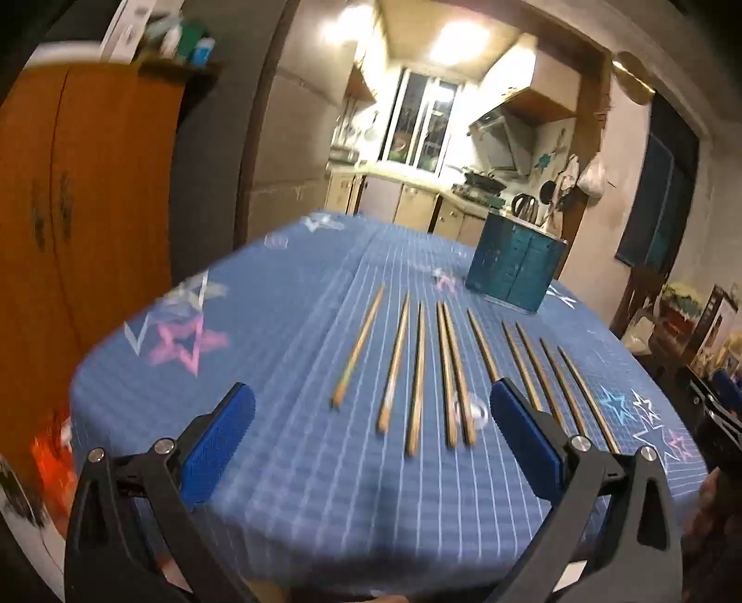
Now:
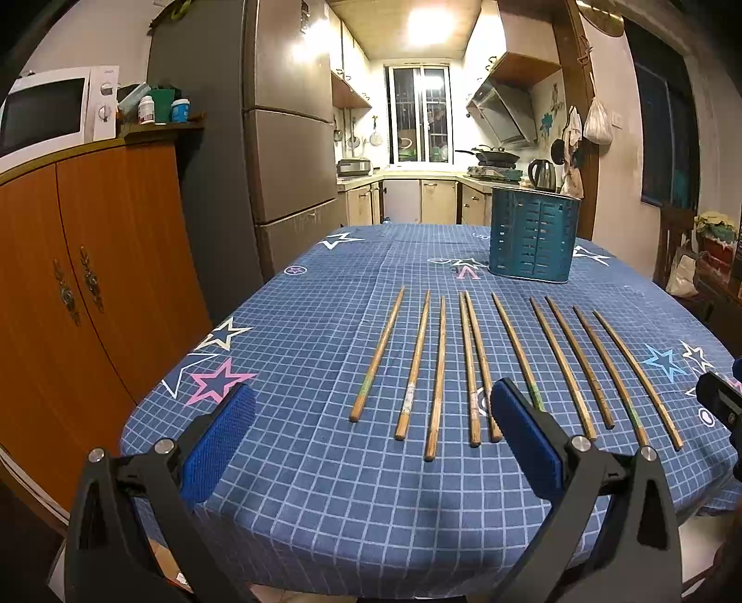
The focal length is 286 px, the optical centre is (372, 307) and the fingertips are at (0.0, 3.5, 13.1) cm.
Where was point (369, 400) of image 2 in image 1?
[349, 389]
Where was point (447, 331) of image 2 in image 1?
[426, 336]
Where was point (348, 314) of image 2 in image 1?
[327, 298]
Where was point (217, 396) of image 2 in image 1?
[187, 361]
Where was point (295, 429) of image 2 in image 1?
[271, 406]
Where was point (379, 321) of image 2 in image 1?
[359, 312]
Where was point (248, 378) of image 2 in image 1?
[221, 344]
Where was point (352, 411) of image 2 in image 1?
[333, 397]
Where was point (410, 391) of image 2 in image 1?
[391, 387]
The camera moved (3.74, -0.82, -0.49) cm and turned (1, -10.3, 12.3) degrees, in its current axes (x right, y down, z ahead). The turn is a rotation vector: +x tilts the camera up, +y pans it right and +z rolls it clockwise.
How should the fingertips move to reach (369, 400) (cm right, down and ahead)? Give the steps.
In image 1: (349, 389)
Lens distortion: small
Without the rotation = (349, 389) rotated by (-1, 10.3, -12.3) degrees = (419, 393)
Shift in x = 419 - 369 = 50 px
Pixels from centre = 419 - 372 = 47 px
Depth = (focal length * move right - pixels from centre * move ahead) / shift = (286 * 3.74 - 47 * (-0.49)) / 50 = (1069.64 - (-23.03)) / 50 = 1092.67 / 50 = 21.9 cm
Right of the camera ≈ -0.2 cm
Down from the camera ≈ 7.4 cm
Offset = (right, down, depth) - fingertips = (-0.2, 7.4, 21.9) - (0.0, 3.5, 13.1) = (-0.2, 3.9, 8.8) cm
Would closing now pinch that exact spot? no
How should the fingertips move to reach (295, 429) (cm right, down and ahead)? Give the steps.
In image 1: (271, 406)
Lens distortion: small
Without the rotation = (271, 406) rotated by (-1, 10.3, -12.3) degrees = (348, 421)
Shift in x = 348 - 295 = 53 px
Pixels from centre = 348 - 372 = -24 px
Depth = (focal length * move right - pixels from centre * move ahead) / shift = (286 * 3.74 - (-24) * (-0.49)) / 53 = (1069.64 - 11.76) / 53 = 1057.88 / 53 = 20.0 cm
Right of the camera ≈ -5.9 cm
Down from the camera ≈ 9.4 cm
Offset = (right, down, depth) - fingertips = (-5.9, 9.4, 20.0) - (0.0, 3.5, 13.1) = (-5.9, 5.9, 6.9) cm
Would closing now pinch that exact spot? no
